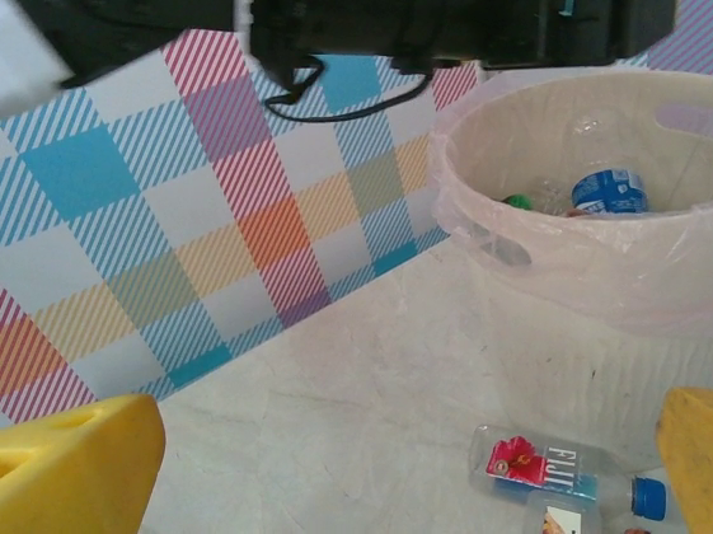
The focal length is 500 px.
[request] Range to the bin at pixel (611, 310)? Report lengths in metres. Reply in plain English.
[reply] In this image, the depth of the bin at pixel (611, 310) is roughly 0.327 m.
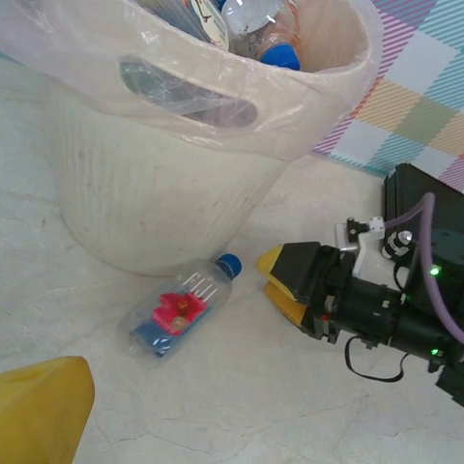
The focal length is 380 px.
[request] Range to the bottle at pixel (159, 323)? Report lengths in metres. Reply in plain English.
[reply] In this image, the depth of the bottle at pixel (159, 323) is roughly 0.379 m.
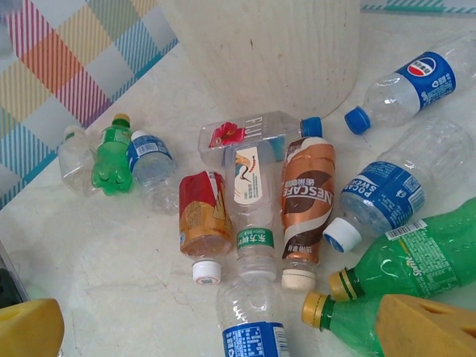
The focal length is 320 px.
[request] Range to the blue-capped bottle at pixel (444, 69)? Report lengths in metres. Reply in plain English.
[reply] In this image, the depth of the blue-capped bottle at pixel (444, 69) is roughly 0.346 m.
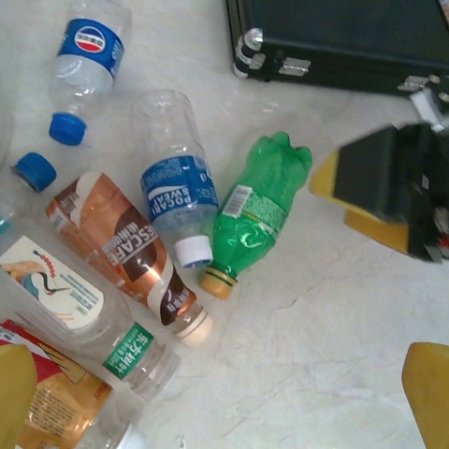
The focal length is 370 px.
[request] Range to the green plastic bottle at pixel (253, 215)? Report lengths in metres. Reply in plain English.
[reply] In this image, the depth of the green plastic bottle at pixel (253, 215) is roughly 0.316 m.
